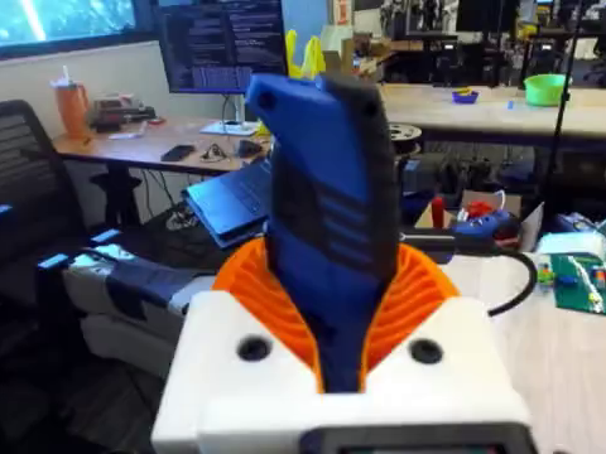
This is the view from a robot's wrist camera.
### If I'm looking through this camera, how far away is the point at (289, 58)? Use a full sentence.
The point at (289, 58) sits 206.6 centimeters from the camera.

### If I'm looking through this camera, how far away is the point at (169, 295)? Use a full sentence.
The point at (169, 295) sits 43.1 centimeters from the camera.

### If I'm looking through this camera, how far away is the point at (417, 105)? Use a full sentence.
The point at (417, 105) sits 271.7 centimeters from the camera.

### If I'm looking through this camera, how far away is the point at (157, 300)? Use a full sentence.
The point at (157, 300) sits 43.6 centimeters from the camera.

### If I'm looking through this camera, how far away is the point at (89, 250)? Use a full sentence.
The point at (89, 250) sits 52.8 centimeters from the camera.

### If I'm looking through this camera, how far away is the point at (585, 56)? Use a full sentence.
The point at (585, 56) sits 577.1 centimeters from the camera.

